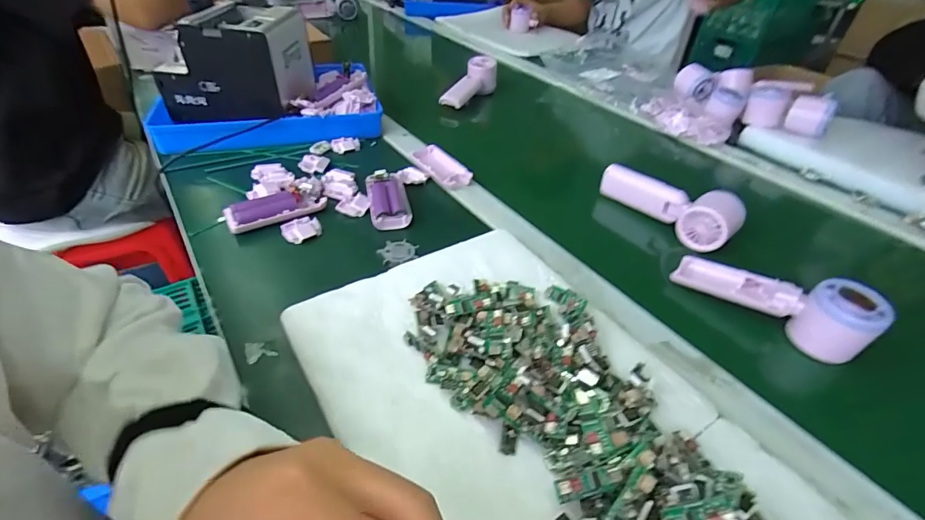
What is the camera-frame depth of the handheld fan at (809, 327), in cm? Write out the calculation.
Opposite edges: (684, 255), (867, 347)
Physical size across the view ≈ 19.7 cm
Apparent size = √((867 - 684)² + (347 - 255)²) = 205 px
Focal length ≈ 440 px
Depth = focal length × physical size / apparent size = 440 × 19.7 / 205 = 42.3 cm
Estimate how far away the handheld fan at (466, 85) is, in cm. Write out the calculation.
Opposite edges: (493, 58), (454, 108)
Physical size across the view ≈ 11.9 cm
Apparent size = √((493 - 454)² + (108 - 58)²) = 63 px
Depth = focal length × physical size / apparent size = 440 × 11.9 / 63 = 83.1 cm
